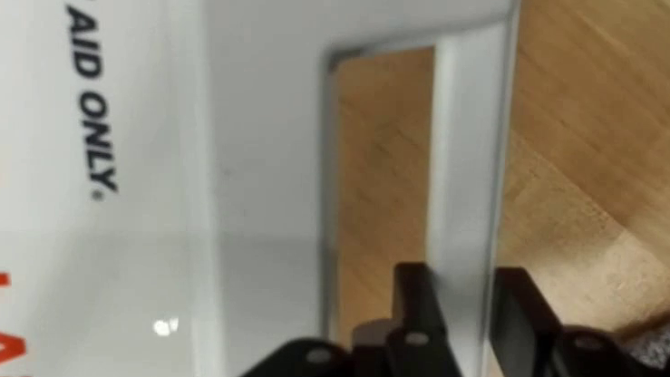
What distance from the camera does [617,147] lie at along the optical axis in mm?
297

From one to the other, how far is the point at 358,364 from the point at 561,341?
0.040m

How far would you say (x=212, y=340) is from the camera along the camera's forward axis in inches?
6.04

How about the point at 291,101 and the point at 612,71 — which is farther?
the point at 612,71

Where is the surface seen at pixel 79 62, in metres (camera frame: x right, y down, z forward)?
(-0.053, -0.026, 0.142)

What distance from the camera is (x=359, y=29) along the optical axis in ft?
0.441

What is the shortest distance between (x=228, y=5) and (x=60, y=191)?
0.184 ft

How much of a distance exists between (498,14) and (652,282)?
21.4 cm

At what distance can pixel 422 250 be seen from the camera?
0.311 m

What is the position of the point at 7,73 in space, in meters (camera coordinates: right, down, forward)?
(-0.068, -0.024, 0.142)

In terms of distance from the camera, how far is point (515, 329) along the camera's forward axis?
147mm

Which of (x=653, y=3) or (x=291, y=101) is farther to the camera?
(x=653, y=3)

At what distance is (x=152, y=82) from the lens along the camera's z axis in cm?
14.3

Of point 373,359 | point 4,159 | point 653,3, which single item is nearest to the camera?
point 373,359

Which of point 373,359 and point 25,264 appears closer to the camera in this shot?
point 373,359

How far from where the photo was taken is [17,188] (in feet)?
0.485

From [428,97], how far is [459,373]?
0.205m

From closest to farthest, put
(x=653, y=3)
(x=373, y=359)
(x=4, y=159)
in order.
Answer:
(x=373, y=359) < (x=4, y=159) < (x=653, y=3)

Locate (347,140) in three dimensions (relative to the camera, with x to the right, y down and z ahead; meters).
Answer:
(0.006, -0.022, 0.310)

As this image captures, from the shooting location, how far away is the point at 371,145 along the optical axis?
1.013ft

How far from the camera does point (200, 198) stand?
5.72 inches

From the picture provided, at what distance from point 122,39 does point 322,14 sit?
0.042 m

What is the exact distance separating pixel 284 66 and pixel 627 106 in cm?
21.1
